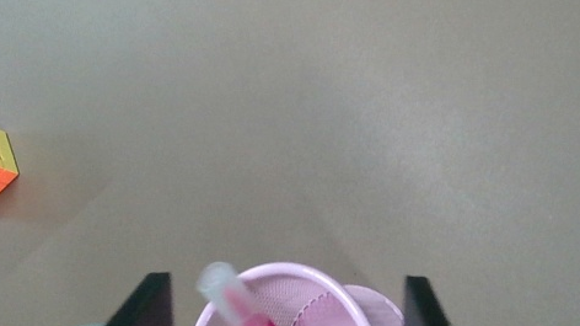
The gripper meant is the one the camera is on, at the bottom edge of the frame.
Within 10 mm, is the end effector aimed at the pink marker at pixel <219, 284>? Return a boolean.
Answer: False
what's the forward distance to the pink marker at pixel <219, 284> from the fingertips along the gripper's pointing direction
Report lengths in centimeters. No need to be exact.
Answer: 3 cm
